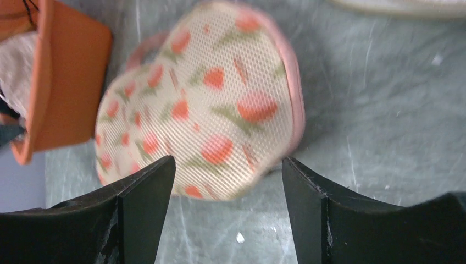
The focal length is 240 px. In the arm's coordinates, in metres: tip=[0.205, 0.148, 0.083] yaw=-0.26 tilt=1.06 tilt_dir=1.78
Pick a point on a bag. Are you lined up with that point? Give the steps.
Bag: pixel (204, 106)
Where the gripper would land if lowered straight down: (254, 157)
Gap right in the picture ≈ -0.044 m
Gap up in the picture ≈ 0.039 m
Picture right, in the arm's axes = (cos(yaw), sin(yaw)) = (cos(-0.26), sin(-0.26)) = (0.966, -0.257)
Picture up, in the arm's axes = (-sin(yaw), cos(yaw)) = (0.257, 0.966)
Move = gap right × picture right + gap up × picture up = -0.044 × (0.966, -0.257) + 0.039 × (0.257, 0.966) = (-0.032, 0.049) m
Goal = tip + move = (0.205, 0.148) + (-0.032, 0.049) = (0.173, 0.197) m
Length of the move = √((-0.032)² + 0.049²) = 0.059 m
Lined up (within 0.02 m)? 0.059 ≥ 0.02, so no
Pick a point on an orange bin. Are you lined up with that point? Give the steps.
Orange bin: pixel (73, 46)
Where the gripper would land if lowered straight down: (254, 157)
Gap right in the picture ≈ -0.312 m
Gap up in the picture ≈ 0.149 m
Picture right, in the arm's axes = (cos(yaw), sin(yaw)) = (cos(-0.26), sin(-0.26)) = (0.966, -0.257)
Picture up, in the arm's axes = (-sin(yaw), cos(yaw)) = (0.257, 0.966)
Move = gap right × picture right + gap up × picture up = -0.312 × (0.966, -0.257) + 0.149 × (0.257, 0.966) = (-0.263, 0.224) m
Goal = tip + move = (0.205, 0.148) + (-0.263, 0.224) = (-0.058, 0.372) m
Length of the move = √((-0.263)² + 0.224²) = 0.345 m
Lined up (within 0.02 m)? 0.345 ≥ 0.02, so no
